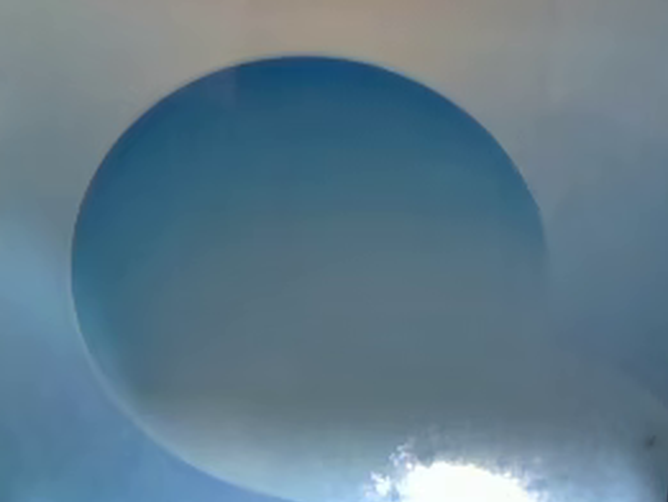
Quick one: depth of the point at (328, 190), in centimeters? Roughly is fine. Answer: I'd say 8 centimeters.
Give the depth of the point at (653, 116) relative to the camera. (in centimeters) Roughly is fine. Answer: I'd estimate 8 centimeters.
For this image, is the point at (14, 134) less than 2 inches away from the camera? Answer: Nope.
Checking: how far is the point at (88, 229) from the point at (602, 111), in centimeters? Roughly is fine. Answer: About 5 centimeters.
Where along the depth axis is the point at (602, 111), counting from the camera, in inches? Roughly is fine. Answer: Approximately 3 inches.
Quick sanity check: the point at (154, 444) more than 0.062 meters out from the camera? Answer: Yep.
